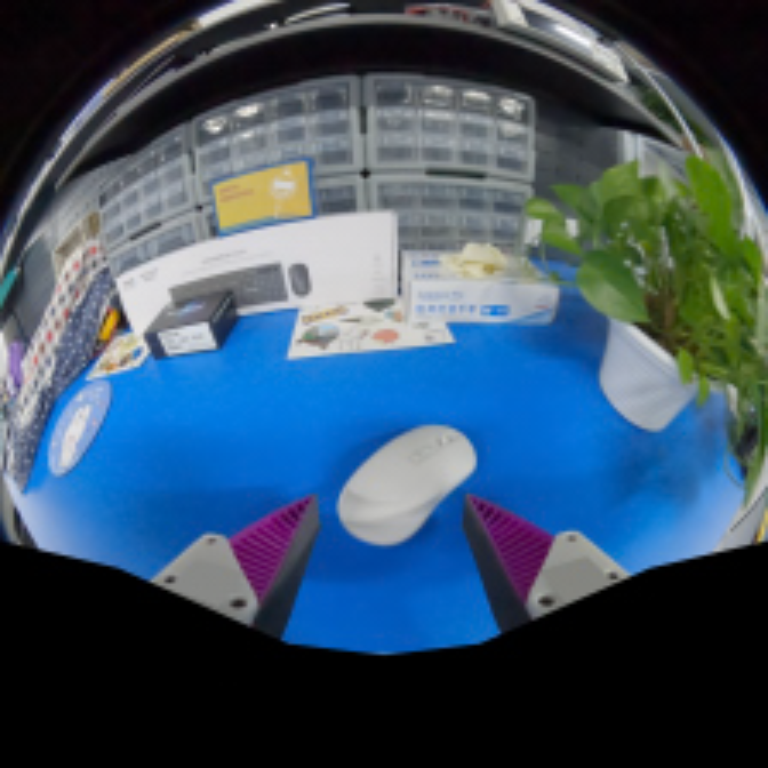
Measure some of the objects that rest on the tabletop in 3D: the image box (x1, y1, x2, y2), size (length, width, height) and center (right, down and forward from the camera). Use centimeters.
- white computer mouse: [339, 425, 477, 545], [11.4, 5.7, 2.9], [1.9, 7.5, 21.7] cm

